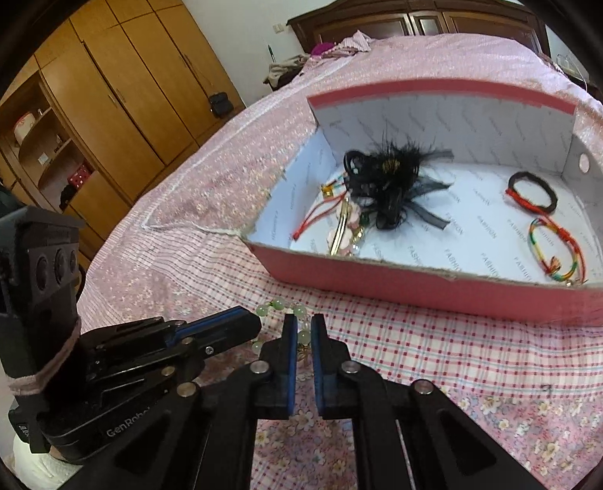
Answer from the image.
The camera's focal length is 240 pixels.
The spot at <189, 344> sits 0.101m from the camera.
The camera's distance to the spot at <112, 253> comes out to 0.401m.
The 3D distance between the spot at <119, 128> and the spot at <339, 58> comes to 1.492m.
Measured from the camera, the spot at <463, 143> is 0.171m away.
